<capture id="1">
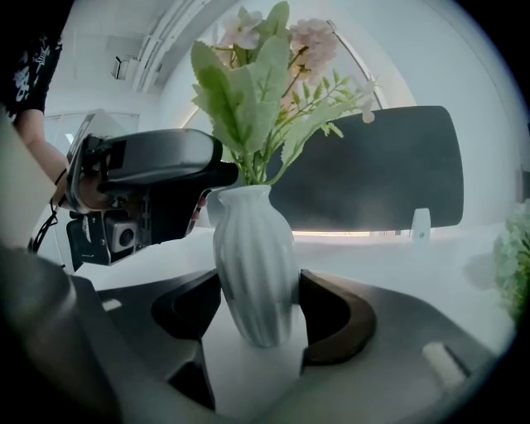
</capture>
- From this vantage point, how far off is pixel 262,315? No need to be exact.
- About 62 millimetres
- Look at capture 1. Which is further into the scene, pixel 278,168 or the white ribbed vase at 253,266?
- Pixel 278,168
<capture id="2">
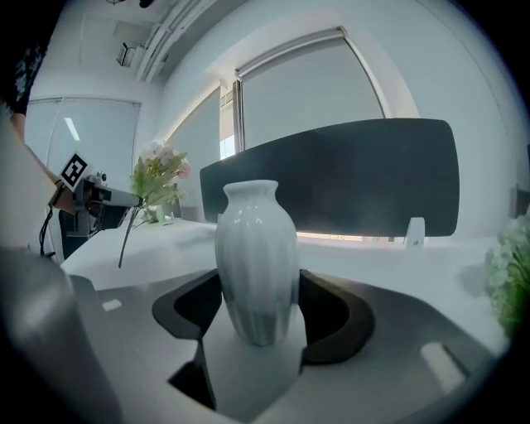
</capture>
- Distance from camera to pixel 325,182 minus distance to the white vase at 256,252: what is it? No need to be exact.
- About 181 millimetres
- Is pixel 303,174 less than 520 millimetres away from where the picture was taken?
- Yes
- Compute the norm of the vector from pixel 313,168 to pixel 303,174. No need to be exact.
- About 24 millimetres
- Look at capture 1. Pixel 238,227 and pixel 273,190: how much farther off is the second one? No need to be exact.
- About 249 millimetres
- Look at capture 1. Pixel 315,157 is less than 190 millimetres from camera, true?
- No
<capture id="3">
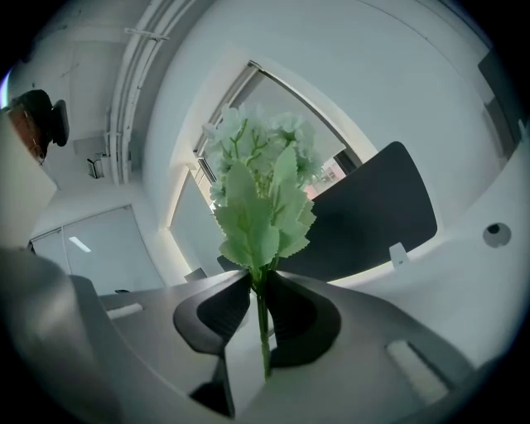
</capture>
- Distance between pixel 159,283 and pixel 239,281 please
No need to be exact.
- About 2008 millimetres
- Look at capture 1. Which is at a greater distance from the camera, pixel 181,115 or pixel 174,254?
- Pixel 181,115
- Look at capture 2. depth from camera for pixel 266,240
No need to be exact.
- About 61 millimetres
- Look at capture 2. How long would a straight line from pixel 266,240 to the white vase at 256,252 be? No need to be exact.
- About 8 millimetres
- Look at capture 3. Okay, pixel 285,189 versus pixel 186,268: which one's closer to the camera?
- Pixel 285,189
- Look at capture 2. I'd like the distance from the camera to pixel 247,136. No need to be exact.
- About 656 millimetres
